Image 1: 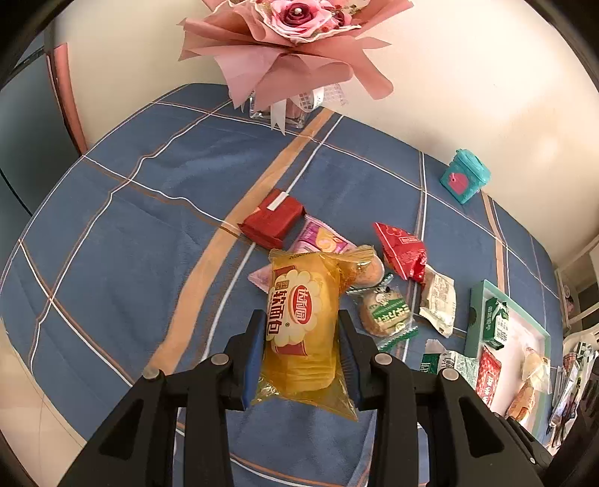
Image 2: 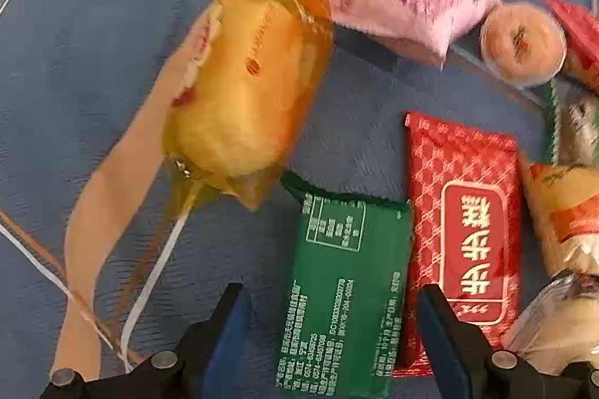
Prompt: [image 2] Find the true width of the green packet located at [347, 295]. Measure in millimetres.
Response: About 49 millimetres.

